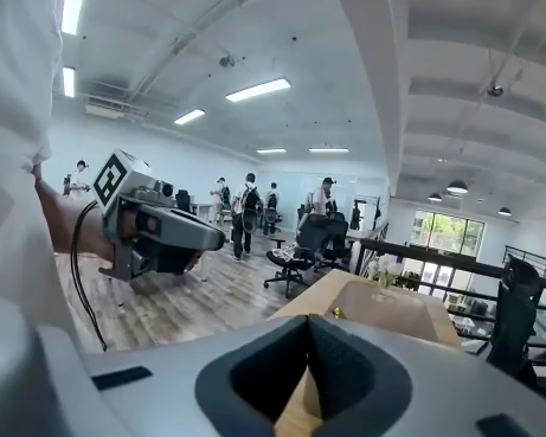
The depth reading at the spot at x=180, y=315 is 1.61m.
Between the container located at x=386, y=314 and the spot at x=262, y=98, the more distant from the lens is the spot at x=262, y=98.
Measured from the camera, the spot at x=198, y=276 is 2.50m away.
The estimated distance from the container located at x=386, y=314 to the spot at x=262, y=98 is 4.88m.
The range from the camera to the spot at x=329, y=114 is 4.15m.
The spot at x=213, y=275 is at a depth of 2.59m.
